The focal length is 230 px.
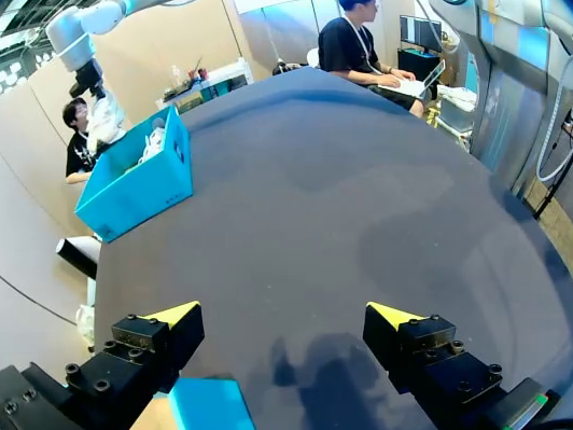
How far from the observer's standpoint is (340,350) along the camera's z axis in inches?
9.92

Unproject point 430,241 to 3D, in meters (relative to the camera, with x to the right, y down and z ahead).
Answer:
(0.232, 0.042, 0.314)

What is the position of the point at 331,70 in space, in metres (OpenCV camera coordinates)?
(0.260, -0.841, 1.118)

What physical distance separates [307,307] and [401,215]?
0.220m

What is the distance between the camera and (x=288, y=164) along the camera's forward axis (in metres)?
0.501

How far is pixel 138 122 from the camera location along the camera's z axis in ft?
6.919

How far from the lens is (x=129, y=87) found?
177.4 cm

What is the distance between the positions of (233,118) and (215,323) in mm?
669

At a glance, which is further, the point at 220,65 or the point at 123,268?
the point at 220,65

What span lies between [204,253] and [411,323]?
0.384 metres

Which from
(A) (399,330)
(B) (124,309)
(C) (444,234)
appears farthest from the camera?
(B) (124,309)

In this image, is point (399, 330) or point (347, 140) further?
point (347, 140)

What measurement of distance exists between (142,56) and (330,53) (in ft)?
6.365

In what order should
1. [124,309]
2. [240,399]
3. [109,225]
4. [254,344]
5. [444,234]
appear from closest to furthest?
[240,399] < [254,344] < [444,234] < [124,309] < [109,225]

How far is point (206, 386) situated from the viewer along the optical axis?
8.17 inches

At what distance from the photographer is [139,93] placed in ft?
6.092

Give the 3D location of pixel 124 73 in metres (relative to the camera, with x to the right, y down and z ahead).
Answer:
(-1.740, -1.538, 1.629)

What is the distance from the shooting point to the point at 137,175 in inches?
16.07

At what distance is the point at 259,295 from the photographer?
1.070 ft

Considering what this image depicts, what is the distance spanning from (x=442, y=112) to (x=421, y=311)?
1.718 metres

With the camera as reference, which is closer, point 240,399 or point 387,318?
point 387,318

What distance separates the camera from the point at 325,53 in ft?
3.514

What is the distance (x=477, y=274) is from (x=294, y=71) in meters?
1.102
